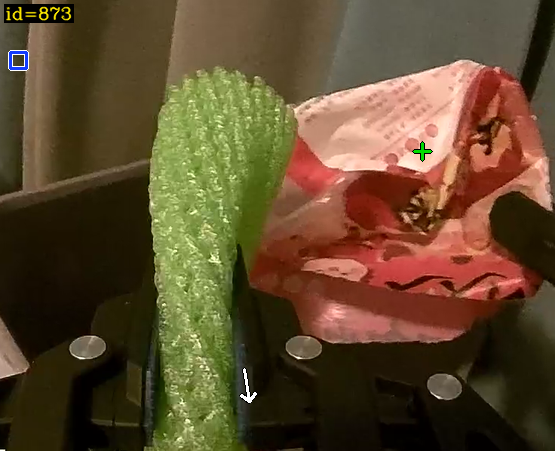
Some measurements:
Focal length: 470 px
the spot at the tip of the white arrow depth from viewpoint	2.9 inches
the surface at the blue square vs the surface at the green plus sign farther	the surface at the blue square
